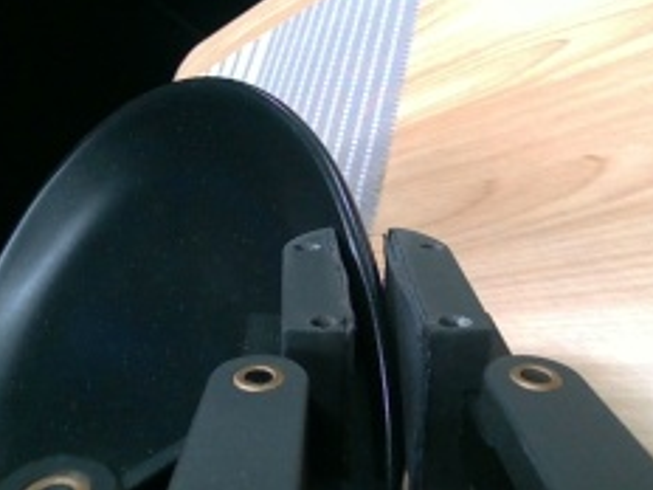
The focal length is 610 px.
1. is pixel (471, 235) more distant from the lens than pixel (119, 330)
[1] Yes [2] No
[1]
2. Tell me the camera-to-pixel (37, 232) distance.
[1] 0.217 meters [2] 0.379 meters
[1]
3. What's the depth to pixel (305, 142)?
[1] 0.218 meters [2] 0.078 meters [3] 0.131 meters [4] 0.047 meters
[3]
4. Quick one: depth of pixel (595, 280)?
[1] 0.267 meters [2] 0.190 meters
[2]
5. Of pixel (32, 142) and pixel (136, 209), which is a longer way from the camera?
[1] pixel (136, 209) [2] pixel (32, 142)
[2]
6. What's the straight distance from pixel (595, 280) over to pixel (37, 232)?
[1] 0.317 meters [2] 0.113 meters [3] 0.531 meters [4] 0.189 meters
[4]
